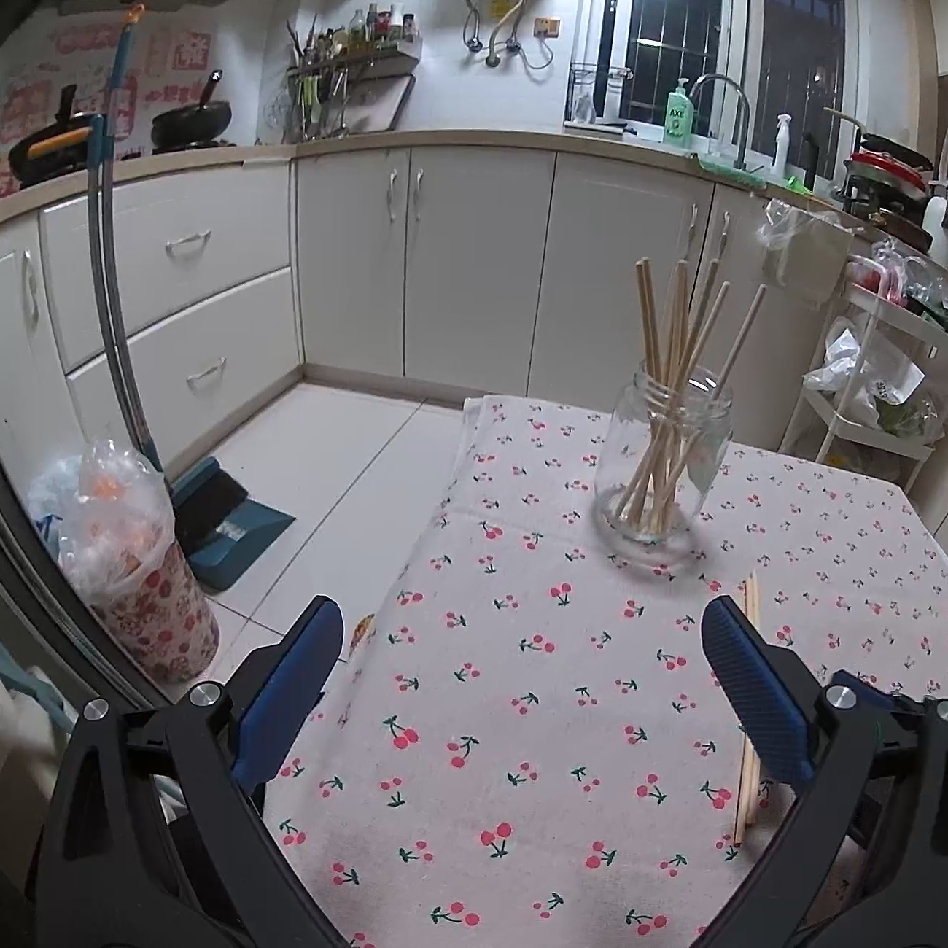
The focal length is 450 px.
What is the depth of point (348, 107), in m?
1.120
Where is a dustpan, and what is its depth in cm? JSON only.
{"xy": [224, 528], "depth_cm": 73.9}
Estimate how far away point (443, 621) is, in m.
0.242
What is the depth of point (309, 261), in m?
1.110
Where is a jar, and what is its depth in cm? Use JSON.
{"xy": [666, 443], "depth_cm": 27.3}
